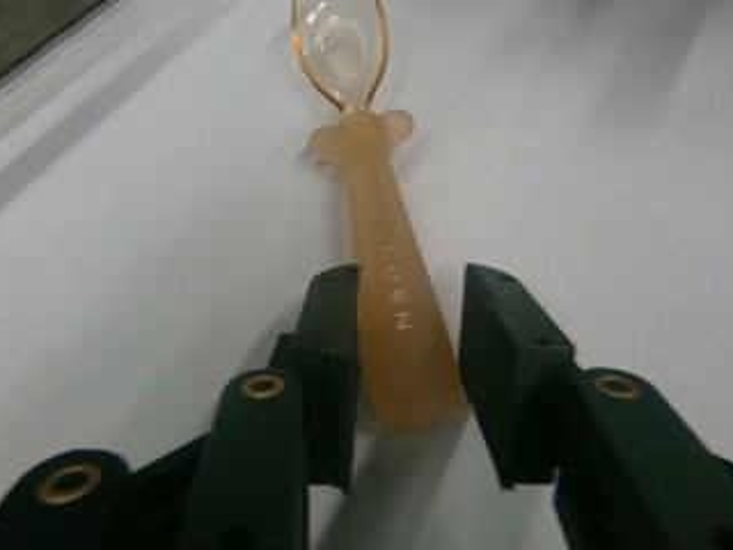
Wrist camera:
Operator: Could you work out the distance between point (301,60) and point (344,278)?
A. 5.1 cm
B. 8.5 cm
Robot: B
Operator: Where along the depth axis is point (166,207), counting from the camera?
A. 5.7 cm
B. 27.4 cm
C. 60.3 cm
D. 12.5 cm
Robot: D
Operator: Find the distance between point (486,186) and the camera.
A. 13.3 cm
B. 6.2 cm
Robot: A
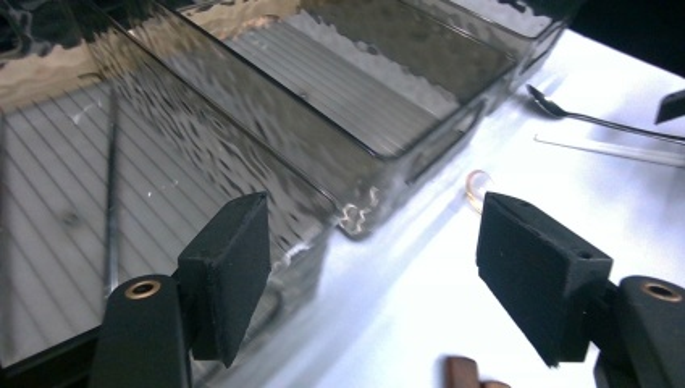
Operator: Could you work out the distance between point (31,146) and point (458,67)?
A. 64.5 cm
B. 14.5 cm
C. 30.6 cm
D. 6.9 cm
Robot: C
Operator: Where along the depth axis is point (587,267), counting from the camera?
A. 6.6 cm
B. 4.7 cm
Robot: A
Operator: Find the distance between point (356,301) and the camera.
A. 5.5 cm
B. 2.9 cm
C. 19.7 cm
D. 10.4 cm
Robot: C
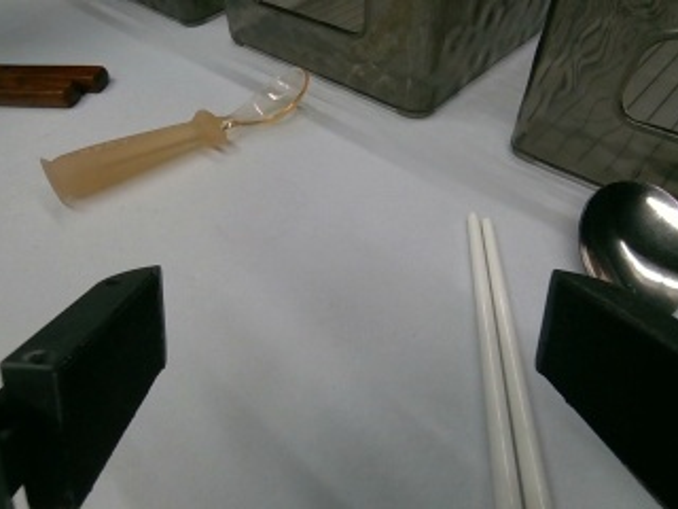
Operator: Could you work out the distance between point (70,143) and point (9,206)?
A. 2.4 cm
B. 0.6 cm
C. 4.8 cm
D. 1.2 cm
Robot: C
Operator: Where along the depth axis is point (530,151), counting from the camera?
A. 9.6 cm
B. 20.2 cm
Robot: B
Operator: Find the distance between point (9,206) and the camera.
A. 19.5 cm
B. 33.2 cm
C. 56.5 cm
D. 11.4 cm
Robot: A
